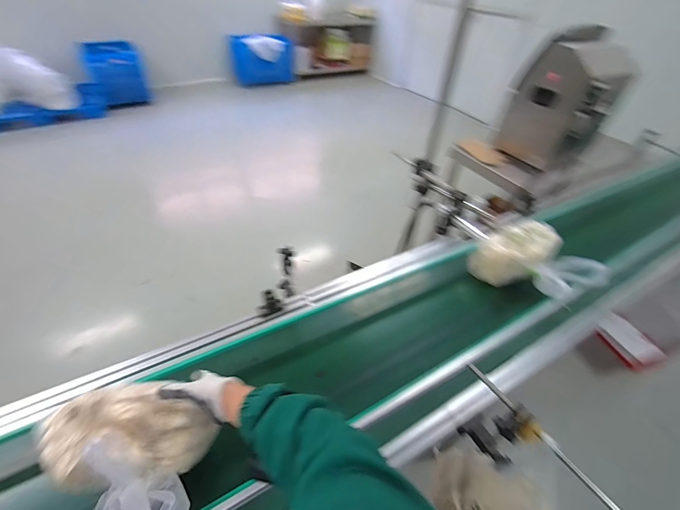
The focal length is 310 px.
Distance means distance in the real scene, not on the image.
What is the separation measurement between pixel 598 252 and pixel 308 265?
4.854 feet

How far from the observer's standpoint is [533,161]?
1.381 m

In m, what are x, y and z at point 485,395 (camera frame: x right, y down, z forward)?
(0.327, 0.315, 0.699)

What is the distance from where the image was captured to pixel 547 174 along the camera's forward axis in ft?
4.406

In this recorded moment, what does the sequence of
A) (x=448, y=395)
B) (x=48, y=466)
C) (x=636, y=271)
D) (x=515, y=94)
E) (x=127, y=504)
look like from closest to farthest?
(x=127, y=504)
(x=48, y=466)
(x=448, y=395)
(x=636, y=271)
(x=515, y=94)

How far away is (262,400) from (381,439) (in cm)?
32.3

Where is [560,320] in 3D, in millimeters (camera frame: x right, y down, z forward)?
(641, 192, 905)

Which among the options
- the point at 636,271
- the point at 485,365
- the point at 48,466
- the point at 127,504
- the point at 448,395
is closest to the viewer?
the point at 127,504

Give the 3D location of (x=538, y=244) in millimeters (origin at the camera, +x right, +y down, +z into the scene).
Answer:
(598, -32, 938)

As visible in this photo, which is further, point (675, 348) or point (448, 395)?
point (675, 348)

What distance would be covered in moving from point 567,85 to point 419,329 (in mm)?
1167

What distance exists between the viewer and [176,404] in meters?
0.517

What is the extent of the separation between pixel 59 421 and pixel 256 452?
1.163 ft

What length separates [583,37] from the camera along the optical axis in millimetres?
1298

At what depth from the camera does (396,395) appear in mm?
595

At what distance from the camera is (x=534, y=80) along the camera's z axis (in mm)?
1307

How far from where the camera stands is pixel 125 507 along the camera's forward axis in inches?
15.72

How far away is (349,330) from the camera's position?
83.0 centimetres

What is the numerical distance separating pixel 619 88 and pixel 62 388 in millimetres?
2145

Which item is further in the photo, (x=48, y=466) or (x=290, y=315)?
(x=290, y=315)

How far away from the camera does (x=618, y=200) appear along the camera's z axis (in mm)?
1488

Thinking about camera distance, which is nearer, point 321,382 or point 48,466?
point 48,466

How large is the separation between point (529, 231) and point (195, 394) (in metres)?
1.020
